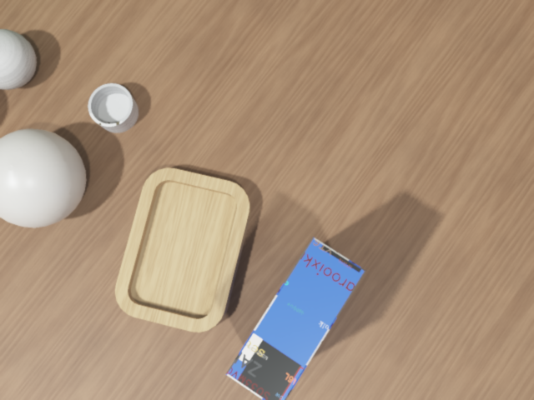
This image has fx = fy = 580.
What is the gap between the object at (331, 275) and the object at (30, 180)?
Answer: 148 millimetres
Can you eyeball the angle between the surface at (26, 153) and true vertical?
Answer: 67 degrees
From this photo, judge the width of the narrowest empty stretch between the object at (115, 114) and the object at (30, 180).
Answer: 24 millimetres
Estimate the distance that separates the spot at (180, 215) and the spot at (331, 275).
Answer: 157 millimetres
